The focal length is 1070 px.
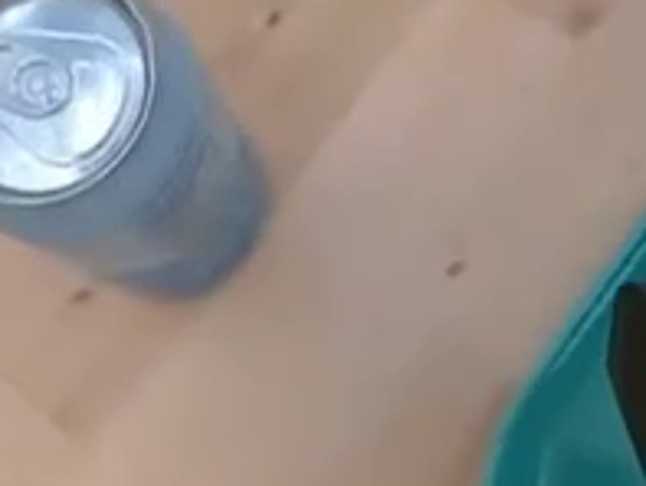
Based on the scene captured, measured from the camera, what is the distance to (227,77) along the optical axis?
350mm

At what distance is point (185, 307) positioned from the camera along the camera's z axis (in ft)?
1.111

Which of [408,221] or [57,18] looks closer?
[57,18]

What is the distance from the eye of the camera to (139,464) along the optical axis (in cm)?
33.2

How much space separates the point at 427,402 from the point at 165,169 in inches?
5.18

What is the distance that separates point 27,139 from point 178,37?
43 mm

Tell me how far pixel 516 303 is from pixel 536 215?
0.028 m

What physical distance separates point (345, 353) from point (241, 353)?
32 mm

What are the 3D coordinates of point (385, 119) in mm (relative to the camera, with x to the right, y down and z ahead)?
(19, -40, 342)

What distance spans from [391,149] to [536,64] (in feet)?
0.173

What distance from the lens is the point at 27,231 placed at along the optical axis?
230 millimetres

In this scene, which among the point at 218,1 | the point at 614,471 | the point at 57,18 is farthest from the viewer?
the point at 218,1

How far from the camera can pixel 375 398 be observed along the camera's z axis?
32.8cm

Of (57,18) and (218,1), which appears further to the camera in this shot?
(218,1)

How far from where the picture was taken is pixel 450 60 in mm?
343

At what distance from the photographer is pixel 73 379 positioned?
338 millimetres

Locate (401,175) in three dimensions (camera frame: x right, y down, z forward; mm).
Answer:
(24, -22, 339)

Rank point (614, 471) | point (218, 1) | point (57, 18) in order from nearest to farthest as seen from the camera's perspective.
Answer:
point (57, 18) → point (614, 471) → point (218, 1)

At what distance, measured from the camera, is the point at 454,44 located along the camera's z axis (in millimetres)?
344

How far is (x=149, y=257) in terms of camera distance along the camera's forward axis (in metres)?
0.272

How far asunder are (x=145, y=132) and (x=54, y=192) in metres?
0.023

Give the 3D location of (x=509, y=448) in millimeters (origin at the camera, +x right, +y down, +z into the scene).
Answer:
(42, 47, 258)
